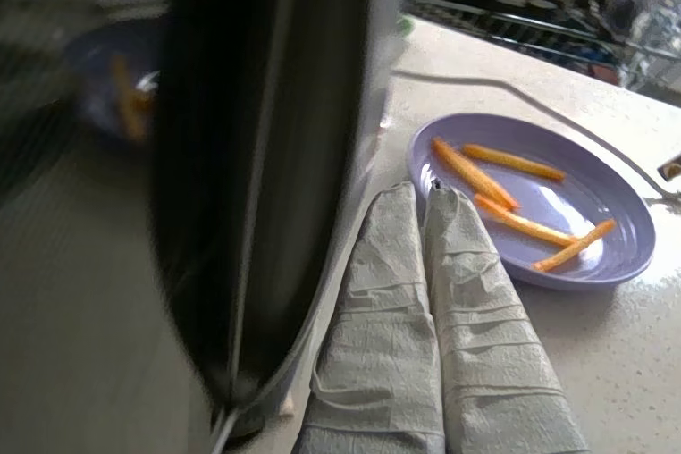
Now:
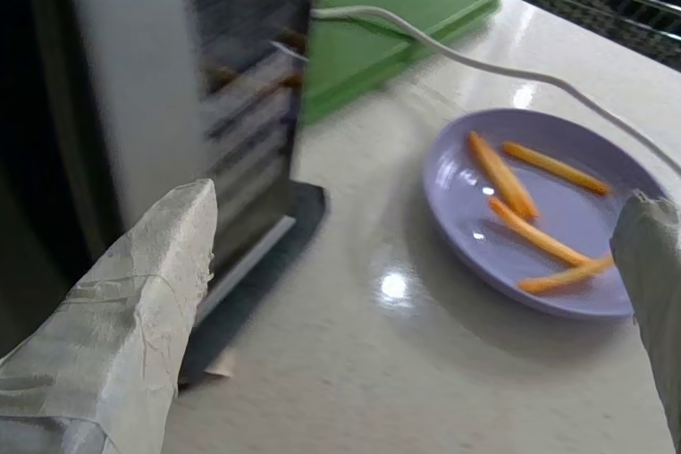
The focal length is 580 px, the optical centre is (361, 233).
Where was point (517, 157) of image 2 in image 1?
[478, 157]
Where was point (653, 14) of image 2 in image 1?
[517, 29]
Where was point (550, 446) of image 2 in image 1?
[607, 410]
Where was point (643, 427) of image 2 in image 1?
[669, 376]
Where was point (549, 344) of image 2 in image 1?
[569, 319]
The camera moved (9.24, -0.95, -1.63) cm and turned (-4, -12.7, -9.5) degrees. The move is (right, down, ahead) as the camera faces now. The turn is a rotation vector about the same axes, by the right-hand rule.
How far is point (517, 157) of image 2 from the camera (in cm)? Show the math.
Match in image 1: (478, 157)
Lens distortion: small
Corrected for the turn = (478, 157) rotated by (4, 12.7, 9.5) degrees = (638, 141)
Disparity in x = 638 - 517 = 121 px
Pixels from centre = 638 - 361 = 277 px
Depth = (focal length · move right - pixels from centre · move ahead) / disparity = (580 · 9.24 - 277 · (-1.63)) / 121 = (5359.2 - (-451.51)) / 121 = 5810.71 / 121 = 48.0 cm
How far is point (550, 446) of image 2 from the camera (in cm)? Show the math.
Match in image 1: (607, 410)
Lens distortion: small
Corrected for the turn = (607, 410) rotated by (4, 12.7, 9.5) degrees = (734, 439)
Disparity in x = 734 - 550 = 184 px
Pixels from centre = 734 - 361 = 373 px
Depth = (focal length · move right - pixels from centre · move ahead) / disparity = (580 · 9.24 - 373 · (-1.63)) / 184 = (5359.2 - (-607.99)) / 184 = 5967.19 / 184 = 32.4 cm
